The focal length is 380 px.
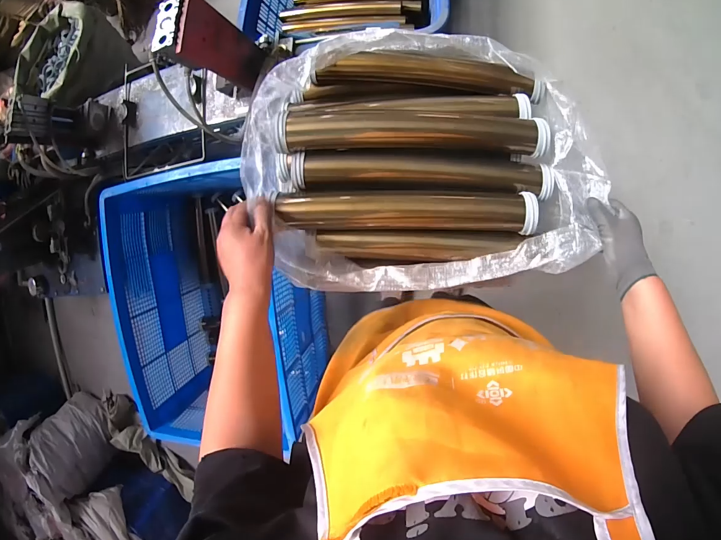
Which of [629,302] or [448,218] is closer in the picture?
[629,302]

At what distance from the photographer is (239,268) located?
44.0cm

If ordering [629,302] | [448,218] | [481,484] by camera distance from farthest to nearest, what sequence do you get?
[448,218] → [629,302] → [481,484]

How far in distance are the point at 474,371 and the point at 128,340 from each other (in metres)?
1.118

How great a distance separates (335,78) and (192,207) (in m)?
0.990

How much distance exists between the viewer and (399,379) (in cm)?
28.0

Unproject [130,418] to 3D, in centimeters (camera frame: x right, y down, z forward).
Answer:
(-135.2, 80.5, 177.4)

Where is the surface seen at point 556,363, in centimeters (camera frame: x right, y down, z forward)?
(15.7, 7.4, 27.1)

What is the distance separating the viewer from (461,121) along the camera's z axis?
499 mm

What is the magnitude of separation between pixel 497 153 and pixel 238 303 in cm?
40.6

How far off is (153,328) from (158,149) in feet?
1.969

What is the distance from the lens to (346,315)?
137.0cm

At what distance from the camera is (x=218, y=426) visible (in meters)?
0.365

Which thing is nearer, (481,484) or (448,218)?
(481,484)

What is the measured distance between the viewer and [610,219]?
410 mm

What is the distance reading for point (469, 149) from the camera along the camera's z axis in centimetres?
51.5

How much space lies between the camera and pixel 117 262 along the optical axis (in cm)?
100.4

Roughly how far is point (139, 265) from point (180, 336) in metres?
0.356

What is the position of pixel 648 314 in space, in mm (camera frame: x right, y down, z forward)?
(325, 45, 340)

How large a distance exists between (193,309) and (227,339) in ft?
3.678

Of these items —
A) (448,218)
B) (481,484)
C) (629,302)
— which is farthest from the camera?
(448,218)

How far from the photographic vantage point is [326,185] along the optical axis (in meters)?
0.564

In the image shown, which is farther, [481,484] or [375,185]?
[375,185]
